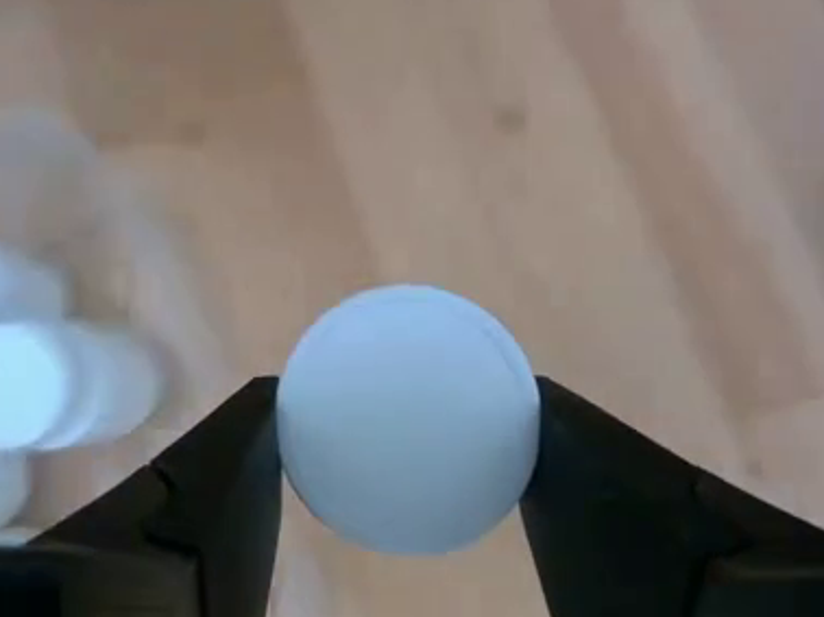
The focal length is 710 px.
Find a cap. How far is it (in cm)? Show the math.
Pixel: (408, 404)
Edge pixels: (408, 286), (408, 552)
Span in pixels = 552 - 286 = 266 px
Physical span: about 3.5 cm
Depth = focal length * physical span / span in pixels = 710 * 3.5 / 266 = 9.3 cm
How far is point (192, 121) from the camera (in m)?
0.282
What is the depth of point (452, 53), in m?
0.272
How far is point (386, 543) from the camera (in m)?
0.093
